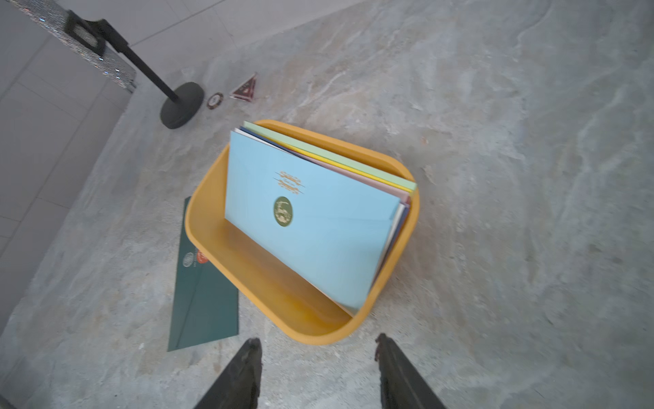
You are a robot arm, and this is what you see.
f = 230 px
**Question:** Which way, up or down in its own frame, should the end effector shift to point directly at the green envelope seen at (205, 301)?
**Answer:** down

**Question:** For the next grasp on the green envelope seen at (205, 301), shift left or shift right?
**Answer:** left

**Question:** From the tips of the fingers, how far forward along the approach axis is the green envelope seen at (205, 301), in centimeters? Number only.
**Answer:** 16.1

